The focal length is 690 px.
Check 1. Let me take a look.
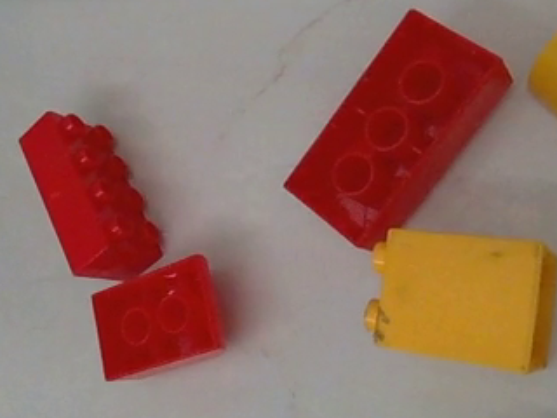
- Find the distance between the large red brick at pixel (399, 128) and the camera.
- 20.2 cm
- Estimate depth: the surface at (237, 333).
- 23.7 cm
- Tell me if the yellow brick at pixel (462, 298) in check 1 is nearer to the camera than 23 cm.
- yes
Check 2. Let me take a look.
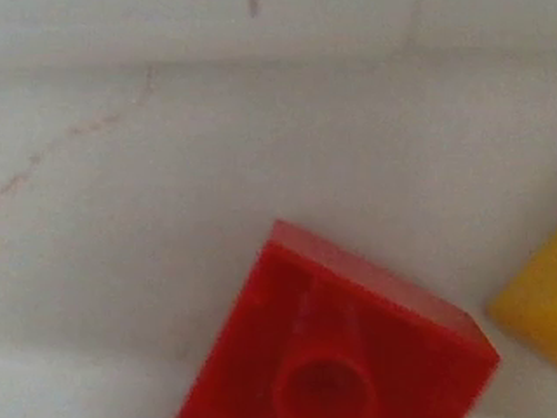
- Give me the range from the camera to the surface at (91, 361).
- 11.1 cm
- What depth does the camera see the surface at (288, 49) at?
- 10.1 cm
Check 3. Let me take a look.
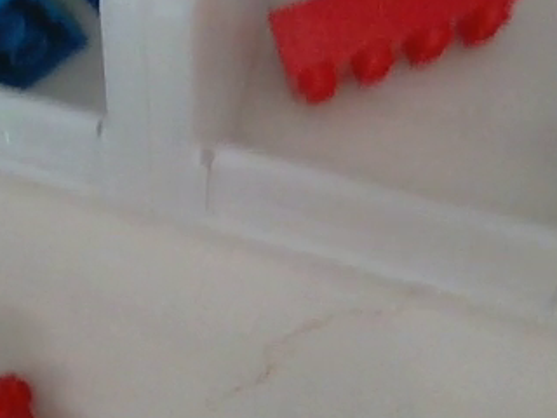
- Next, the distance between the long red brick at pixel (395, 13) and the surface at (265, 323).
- 9.6 cm
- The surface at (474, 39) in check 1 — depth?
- 21.6 cm
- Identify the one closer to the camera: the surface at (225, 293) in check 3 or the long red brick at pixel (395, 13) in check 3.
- the long red brick at pixel (395, 13) in check 3
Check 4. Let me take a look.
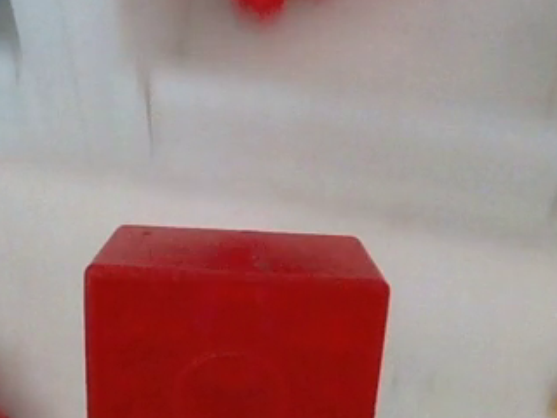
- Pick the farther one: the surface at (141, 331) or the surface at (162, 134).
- the surface at (162, 134)
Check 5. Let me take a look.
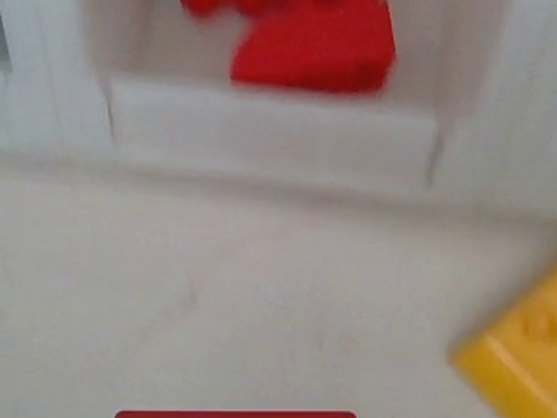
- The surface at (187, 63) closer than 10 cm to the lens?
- no
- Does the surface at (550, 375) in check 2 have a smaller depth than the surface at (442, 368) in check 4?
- yes
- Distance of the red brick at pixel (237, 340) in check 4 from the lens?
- 7.4 cm
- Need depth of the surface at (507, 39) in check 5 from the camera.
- 16.2 cm
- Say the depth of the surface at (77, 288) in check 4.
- 19.1 cm
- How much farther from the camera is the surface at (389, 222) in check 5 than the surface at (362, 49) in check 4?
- 3.6 cm
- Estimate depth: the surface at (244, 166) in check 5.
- 19.5 cm
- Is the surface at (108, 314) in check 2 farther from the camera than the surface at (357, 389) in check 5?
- no
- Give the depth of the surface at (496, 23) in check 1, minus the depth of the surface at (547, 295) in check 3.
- 4.5 cm
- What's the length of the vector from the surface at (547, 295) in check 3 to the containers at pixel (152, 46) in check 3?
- 10.9 cm
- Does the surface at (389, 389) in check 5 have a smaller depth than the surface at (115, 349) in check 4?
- no
